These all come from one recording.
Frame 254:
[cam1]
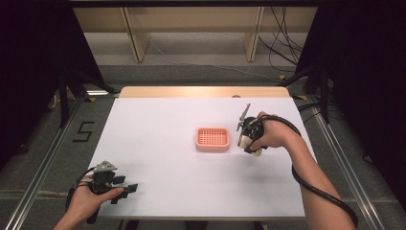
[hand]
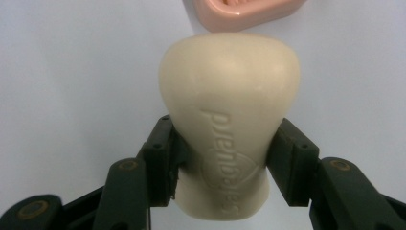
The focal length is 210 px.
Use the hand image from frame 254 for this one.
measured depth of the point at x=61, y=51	6.0 in
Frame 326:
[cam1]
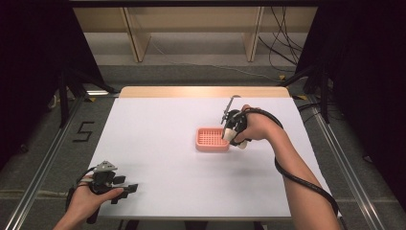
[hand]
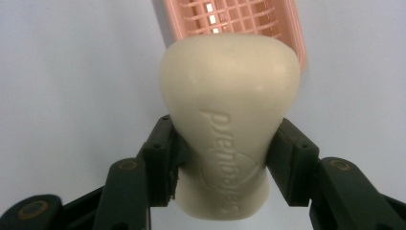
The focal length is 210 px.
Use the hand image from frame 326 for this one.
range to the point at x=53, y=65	6.3 in
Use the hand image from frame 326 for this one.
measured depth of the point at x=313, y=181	2.9 in
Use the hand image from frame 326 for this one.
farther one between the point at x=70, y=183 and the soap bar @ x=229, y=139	the point at x=70, y=183
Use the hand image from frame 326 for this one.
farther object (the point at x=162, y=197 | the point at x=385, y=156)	the point at x=385, y=156
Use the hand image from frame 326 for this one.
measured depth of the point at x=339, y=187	2.3 in
